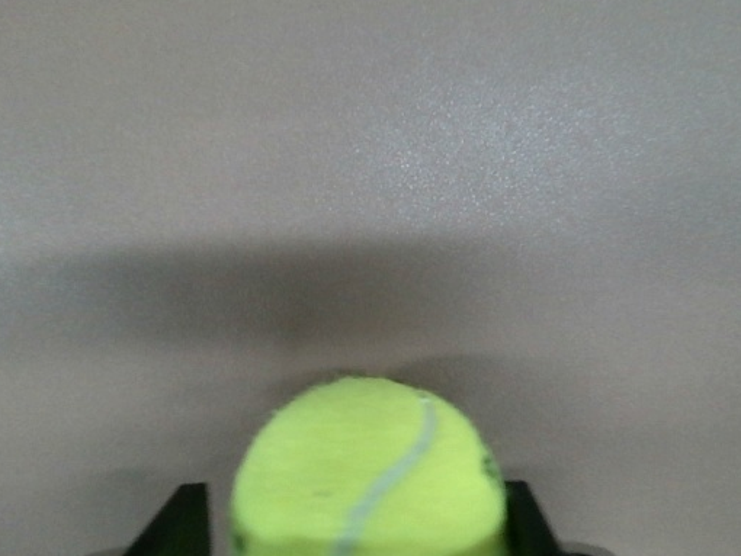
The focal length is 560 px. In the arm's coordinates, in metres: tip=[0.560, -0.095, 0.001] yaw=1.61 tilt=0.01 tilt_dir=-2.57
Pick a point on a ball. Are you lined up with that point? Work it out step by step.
Ball: at (366, 503)
Spot straight below the gripper: (354, 498)
Offset right in the image ≈ 0.006 m
Offset up in the image ≈ 0.023 m
Image right, in the arm's axes = (cos(yaw), sin(yaw)) = (cos(1.61), sin(1.61)) = (-0.039, 0.999)
Image up, in the arm's axes = (-sin(yaw), cos(yaw)) = (-0.999, -0.039)
Move = offset right · image right + offset up · image up = 0.006 · (-0.039, 0.999) + 0.023 · (-0.999, -0.039) = (-0.023, 0.005) m
Goal = tip + move = (0.560, -0.095) + (-0.023, 0.005) = (0.537, -0.090) m
Distance to move = √((-0.023)² + 0.005²) = 0.024 m
Lined up (within 0.02 m)? 0.024 ≥ 0.02, so no
